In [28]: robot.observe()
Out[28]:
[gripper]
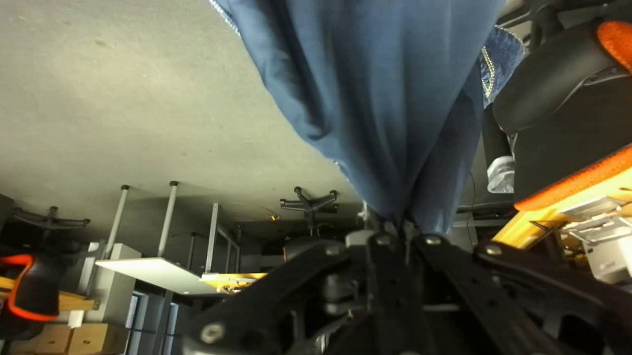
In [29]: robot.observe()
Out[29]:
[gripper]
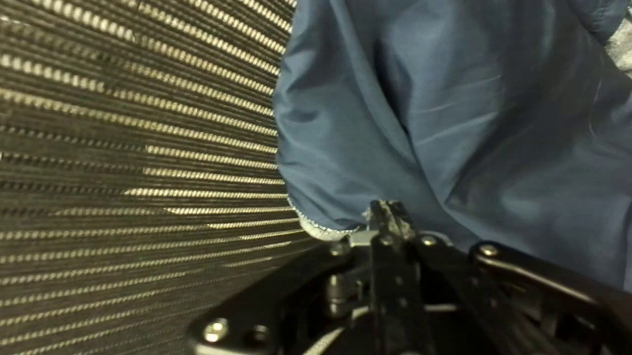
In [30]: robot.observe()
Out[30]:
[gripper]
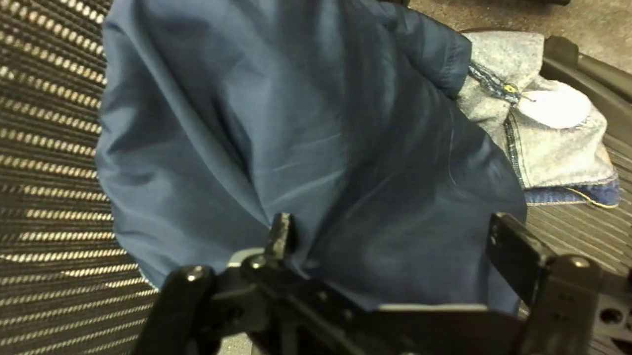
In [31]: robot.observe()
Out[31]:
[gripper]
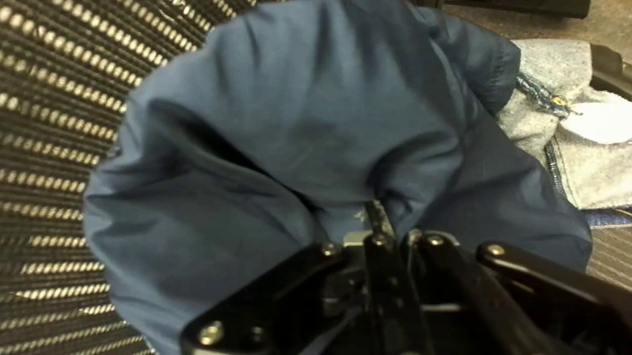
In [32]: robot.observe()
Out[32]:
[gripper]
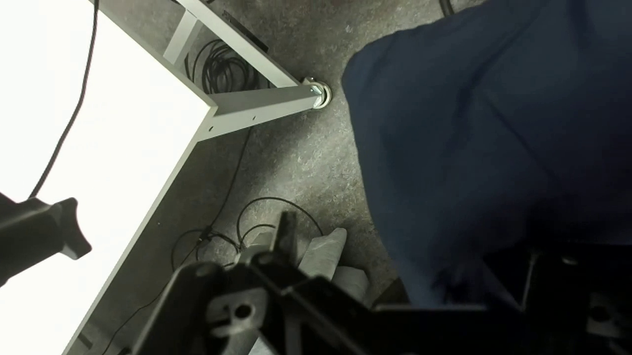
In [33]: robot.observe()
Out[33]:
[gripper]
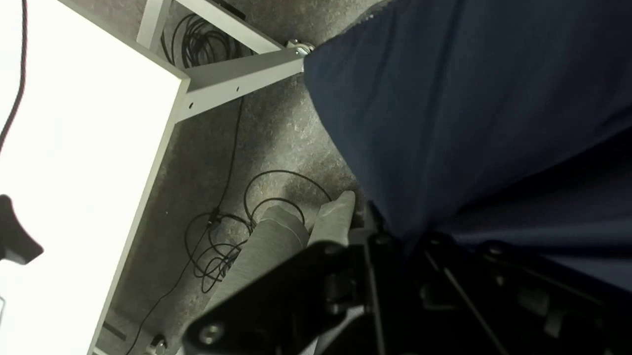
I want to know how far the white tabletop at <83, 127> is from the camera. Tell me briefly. 0.45 m or so.
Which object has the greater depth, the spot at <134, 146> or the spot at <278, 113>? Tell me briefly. Probably the spot at <278, 113>.
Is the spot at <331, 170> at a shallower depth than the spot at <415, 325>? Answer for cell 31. no
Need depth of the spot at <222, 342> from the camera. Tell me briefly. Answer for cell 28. 0.08 m or so.
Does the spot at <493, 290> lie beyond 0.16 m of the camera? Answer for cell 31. no
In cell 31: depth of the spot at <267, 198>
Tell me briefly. Roughly 0.16 m from the viewpoint.
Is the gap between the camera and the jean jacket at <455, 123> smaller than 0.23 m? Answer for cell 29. yes
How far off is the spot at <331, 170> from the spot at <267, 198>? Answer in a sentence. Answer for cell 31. I'd say 0.03 m.
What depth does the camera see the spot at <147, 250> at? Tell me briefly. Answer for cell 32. Looks like 1.69 m.
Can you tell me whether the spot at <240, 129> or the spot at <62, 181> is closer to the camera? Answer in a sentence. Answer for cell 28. The spot at <240, 129> sits closer.
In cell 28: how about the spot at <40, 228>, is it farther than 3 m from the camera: yes
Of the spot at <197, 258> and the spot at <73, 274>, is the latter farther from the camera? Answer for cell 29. no
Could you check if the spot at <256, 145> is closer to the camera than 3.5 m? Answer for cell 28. yes
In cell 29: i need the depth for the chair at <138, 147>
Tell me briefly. 0.16 m or so.
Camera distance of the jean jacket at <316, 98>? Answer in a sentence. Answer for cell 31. Its depth is about 0.15 m.
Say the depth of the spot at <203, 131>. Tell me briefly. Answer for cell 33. Roughly 1.41 m.
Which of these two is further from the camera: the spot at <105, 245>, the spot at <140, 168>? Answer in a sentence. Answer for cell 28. The spot at <105, 245> is more distant.
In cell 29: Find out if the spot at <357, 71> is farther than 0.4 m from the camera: no
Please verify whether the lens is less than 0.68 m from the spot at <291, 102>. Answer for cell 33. no
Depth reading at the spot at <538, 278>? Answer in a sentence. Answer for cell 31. It's roughly 0.11 m from the lens.
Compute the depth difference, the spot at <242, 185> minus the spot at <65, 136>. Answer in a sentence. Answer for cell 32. The gap is 1.17 m.
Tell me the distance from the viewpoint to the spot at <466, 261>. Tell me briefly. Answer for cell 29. Depth: 0.11 m.
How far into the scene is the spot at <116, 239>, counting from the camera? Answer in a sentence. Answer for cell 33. The camera is 0.53 m from the spot at <116, 239>.
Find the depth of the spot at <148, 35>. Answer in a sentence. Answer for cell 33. The spot at <148, 35> sits about 1.14 m away.
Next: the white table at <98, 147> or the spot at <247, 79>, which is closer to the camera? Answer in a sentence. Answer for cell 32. The white table at <98, 147> is closer.
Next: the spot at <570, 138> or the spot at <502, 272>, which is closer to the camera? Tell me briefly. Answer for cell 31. The spot at <502, 272>, by the look of it.
